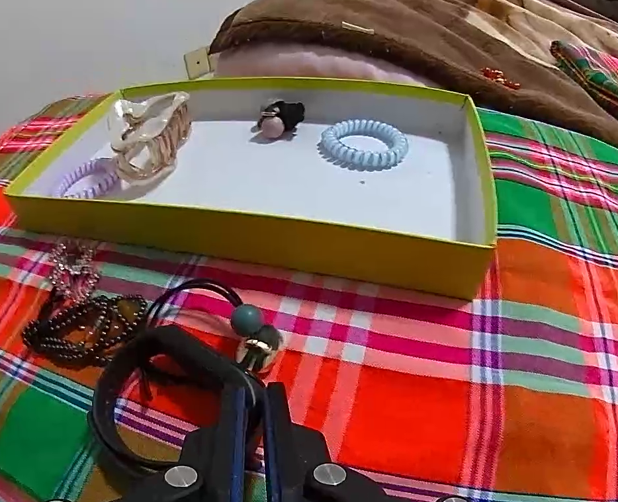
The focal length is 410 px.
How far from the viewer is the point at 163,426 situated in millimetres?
134

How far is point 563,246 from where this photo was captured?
193 millimetres

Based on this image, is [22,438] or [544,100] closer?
[22,438]

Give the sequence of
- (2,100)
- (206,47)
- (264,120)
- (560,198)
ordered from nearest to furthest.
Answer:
(560,198) < (264,120) < (2,100) < (206,47)

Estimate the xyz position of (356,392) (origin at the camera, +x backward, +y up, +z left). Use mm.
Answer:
(-145, -52, -19)

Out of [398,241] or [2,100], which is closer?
[398,241]

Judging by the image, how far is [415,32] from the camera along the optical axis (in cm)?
45.7

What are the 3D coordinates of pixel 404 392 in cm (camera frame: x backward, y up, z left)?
(-14.3, -5.2, -3.7)

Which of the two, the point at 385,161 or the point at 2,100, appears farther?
the point at 2,100

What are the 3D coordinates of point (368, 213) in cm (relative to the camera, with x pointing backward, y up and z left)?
(-21.2, 2.0, -3.1)

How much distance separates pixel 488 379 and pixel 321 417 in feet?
0.221

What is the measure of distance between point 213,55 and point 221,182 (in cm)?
38.7

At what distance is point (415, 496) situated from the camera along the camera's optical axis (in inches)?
4.52

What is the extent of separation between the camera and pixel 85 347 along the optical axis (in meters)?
0.156

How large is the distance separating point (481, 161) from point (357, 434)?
152 mm

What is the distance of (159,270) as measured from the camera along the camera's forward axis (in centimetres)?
19.2

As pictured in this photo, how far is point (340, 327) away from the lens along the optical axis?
0.166 m

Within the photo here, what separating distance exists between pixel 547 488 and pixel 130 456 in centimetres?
15.1

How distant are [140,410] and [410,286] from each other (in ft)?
0.405

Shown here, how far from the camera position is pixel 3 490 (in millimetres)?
110

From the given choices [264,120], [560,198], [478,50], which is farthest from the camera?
[478,50]

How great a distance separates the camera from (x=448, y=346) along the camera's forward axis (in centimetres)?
15.7

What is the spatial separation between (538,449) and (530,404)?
0.019m
